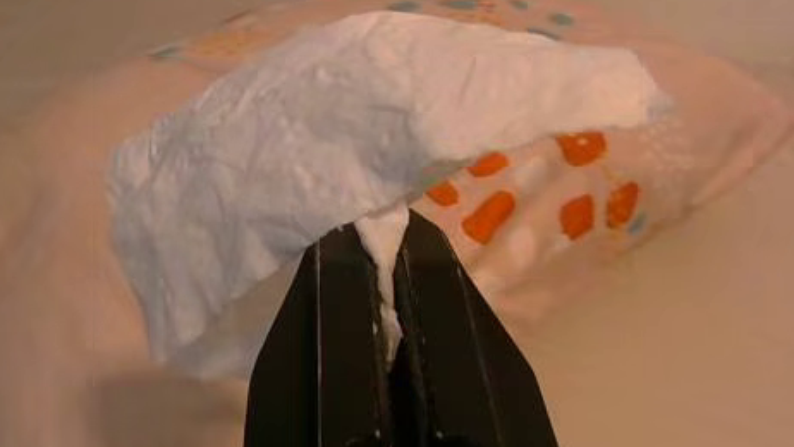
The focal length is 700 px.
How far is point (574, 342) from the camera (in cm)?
45.2
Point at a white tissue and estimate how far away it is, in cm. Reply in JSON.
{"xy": [318, 138], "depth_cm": 10.8}
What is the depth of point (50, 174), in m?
0.377
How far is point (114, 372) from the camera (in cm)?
29.2
